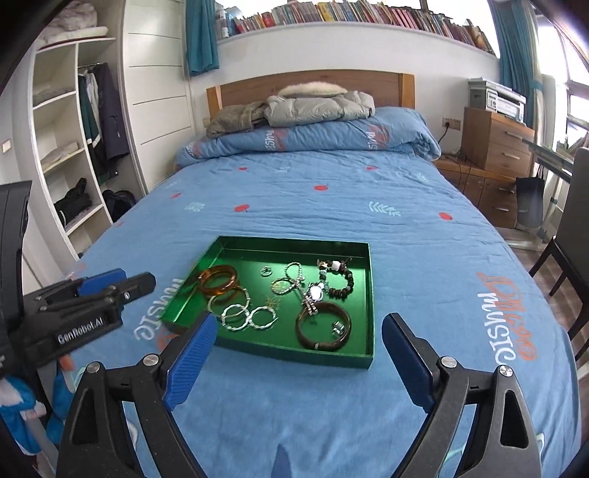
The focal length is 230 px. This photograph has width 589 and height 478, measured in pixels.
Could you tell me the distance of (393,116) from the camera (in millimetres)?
1054

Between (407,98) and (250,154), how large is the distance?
1161 mm

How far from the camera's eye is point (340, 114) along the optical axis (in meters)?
1.026

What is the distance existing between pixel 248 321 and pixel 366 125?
1147 millimetres

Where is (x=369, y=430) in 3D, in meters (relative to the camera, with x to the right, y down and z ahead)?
(0.075, 0.194, 0.180)

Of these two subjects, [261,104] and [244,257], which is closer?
[244,257]

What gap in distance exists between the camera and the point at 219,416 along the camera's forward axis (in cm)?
20.2

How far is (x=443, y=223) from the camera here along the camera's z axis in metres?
0.498

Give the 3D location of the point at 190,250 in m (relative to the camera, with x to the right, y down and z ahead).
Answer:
(-0.248, -0.002, 0.471)

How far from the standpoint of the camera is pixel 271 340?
0.286 metres

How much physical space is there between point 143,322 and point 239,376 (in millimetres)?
210

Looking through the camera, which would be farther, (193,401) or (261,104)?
(261,104)

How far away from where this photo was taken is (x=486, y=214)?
125.0cm

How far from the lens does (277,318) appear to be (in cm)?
31.4

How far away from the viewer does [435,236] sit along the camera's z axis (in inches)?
17.94

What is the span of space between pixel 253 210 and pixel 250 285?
0.925 ft

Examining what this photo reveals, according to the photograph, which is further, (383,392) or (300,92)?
(300,92)

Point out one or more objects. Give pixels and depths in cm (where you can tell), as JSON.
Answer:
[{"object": "watch", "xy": [315, 294], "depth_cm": 33.3}, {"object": "wooden dresser", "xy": [497, 147]}, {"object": "bed", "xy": [331, 206], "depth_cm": 59.2}]
